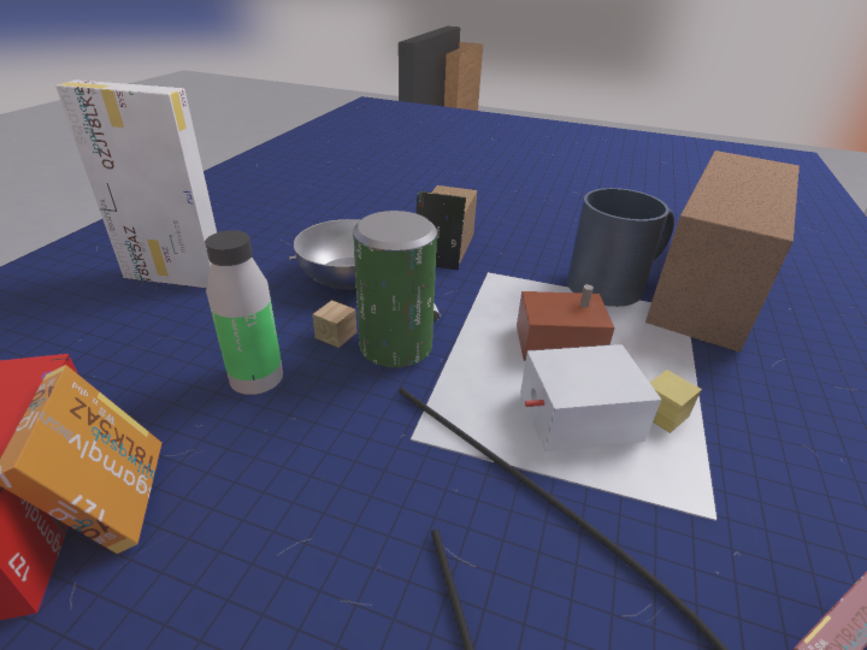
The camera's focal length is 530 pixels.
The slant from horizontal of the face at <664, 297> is 90°.
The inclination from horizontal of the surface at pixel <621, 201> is 90°.
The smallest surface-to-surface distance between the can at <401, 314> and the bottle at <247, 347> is 2.7 inches.
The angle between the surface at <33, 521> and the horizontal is 90°.
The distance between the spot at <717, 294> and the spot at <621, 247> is 3.7 inches.
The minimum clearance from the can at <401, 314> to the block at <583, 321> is 3.2 inches.
